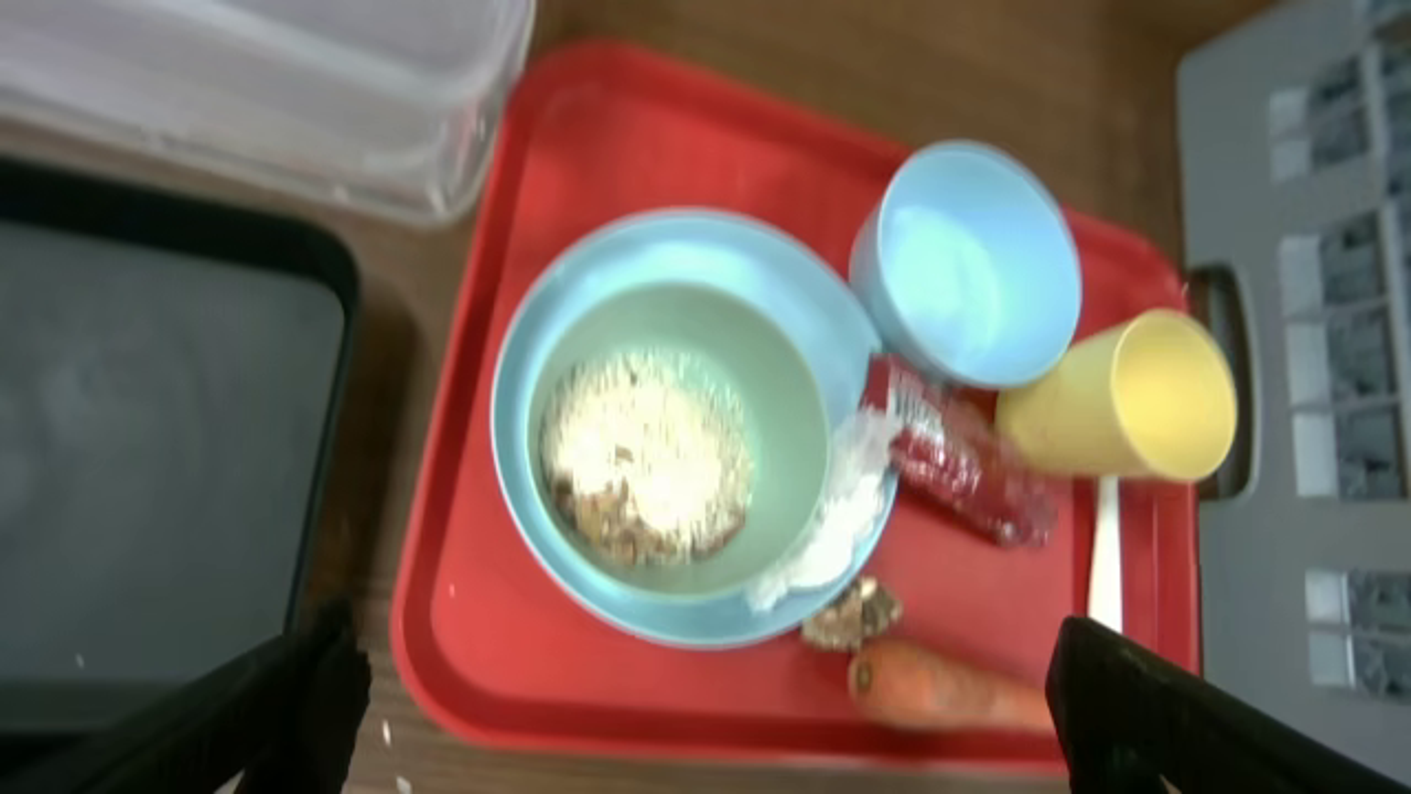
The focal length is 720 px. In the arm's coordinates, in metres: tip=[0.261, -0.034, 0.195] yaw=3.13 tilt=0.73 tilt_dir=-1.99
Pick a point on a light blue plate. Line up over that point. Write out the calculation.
Light blue plate: pixel (713, 250)
Going straight down, the gripper lands at: (528, 581)
Gap right in the picture ≈ 0.073 m
Gap up in the picture ≈ 0.150 m
Picture right, in the arm's axes = (cos(yaw), sin(yaw)) = (cos(3.13), sin(3.13)) = (-1.000, 0.012)
Picture up, in the arm's axes = (-sin(yaw), cos(yaw)) = (-0.012, -1.000)
Move = gap right × picture right + gap up × picture up = 0.073 × (-1.000, 0.012) + 0.150 × (-0.012, -1.000) = (-0.075, -0.149) m
New position = tip + move = (0.261, -0.034) + (-0.075, -0.149) = (0.186, -0.183) m
Length of the move = √((-0.075)² + (-0.149)²) = 0.167 m
Already lined up (within 0.02 m)? 0.167 ≥ 0.02, so no
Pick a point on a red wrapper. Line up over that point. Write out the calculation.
Red wrapper: pixel (953, 459)
Going straight down, the gripper lands at: (528, 581)
Gap right in the picture ≈ 0.183 m
Gap up in the picture ≈ 0.055 m
Picture right, in the arm's axes = (cos(yaw), sin(yaw)) = (cos(3.13), sin(3.13)) = (-1.000, 0.012)
Picture up, in the arm's axes = (-sin(yaw), cos(yaw)) = (-0.012, -1.000)
Move = gap right × picture right + gap up × picture up = 0.183 × (-1.000, 0.012) + 0.055 × (-0.012, -1.000) = (-0.184, -0.053) m
New position = tip + move = (0.261, -0.034) + (-0.184, -0.053) = (0.077, -0.087) m
Length of the move = √((-0.184)² + (-0.053)²) = 0.191 m
Already lined up (within 0.02 m)? 0.191 ≥ 0.02, so no
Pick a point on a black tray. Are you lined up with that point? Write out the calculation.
Black tray: pixel (179, 298)
Going straight down, the gripper lands at: (528, 581)
Gap right in the picture ≈ -0.133 m
Gap up in the picture ≈ 0.100 m
Picture right, in the arm's axes = (cos(yaw), sin(yaw)) = (cos(3.13), sin(3.13)) = (-1.000, 0.012)
Picture up, in the arm's axes = (-sin(yaw), cos(yaw)) = (-0.012, -1.000)
Move = gap right × picture right + gap up × picture up = -0.133 × (-1.000, 0.012) + 0.100 × (-0.012, -1.000) = (0.132, -0.102) m
New position = tip + move = (0.261, -0.034) + (0.132, -0.102) = (0.393, -0.136) m
Length of the move = √(0.132² + (-0.102)²) = 0.167 m
Lined up (within 0.02 m)? 0.167 ≥ 0.02, so no
